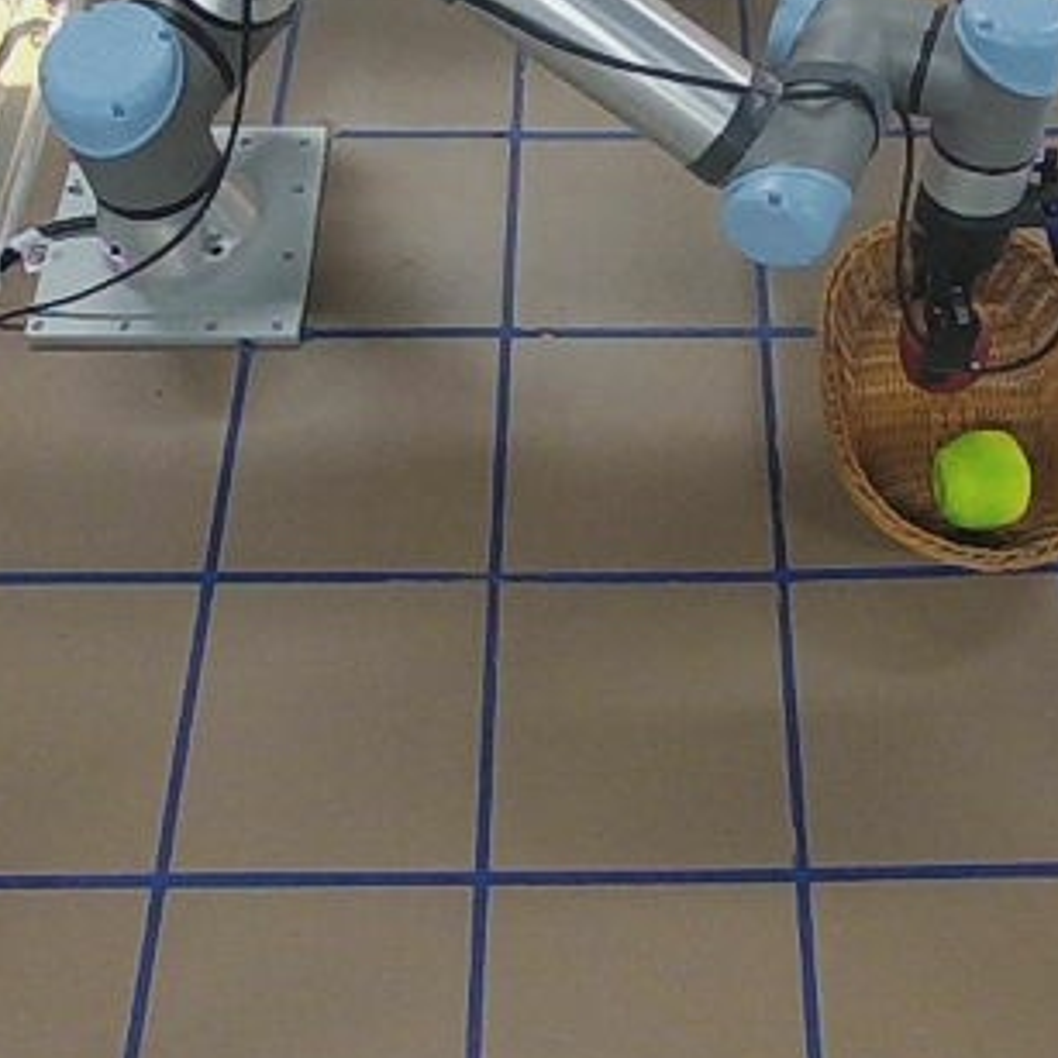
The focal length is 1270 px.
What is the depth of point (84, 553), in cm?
107.7
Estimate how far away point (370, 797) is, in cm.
97.7
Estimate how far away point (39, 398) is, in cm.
115.1
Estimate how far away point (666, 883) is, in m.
0.94
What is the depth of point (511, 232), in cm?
124.2
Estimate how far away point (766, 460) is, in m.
1.12
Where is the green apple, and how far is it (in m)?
(983, 477), 1.005 m
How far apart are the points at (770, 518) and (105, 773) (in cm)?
56.9
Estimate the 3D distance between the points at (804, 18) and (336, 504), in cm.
56.4
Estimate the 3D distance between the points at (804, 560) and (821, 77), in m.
0.42
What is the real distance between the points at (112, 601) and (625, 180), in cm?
61.3
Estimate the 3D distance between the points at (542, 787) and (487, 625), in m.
0.14
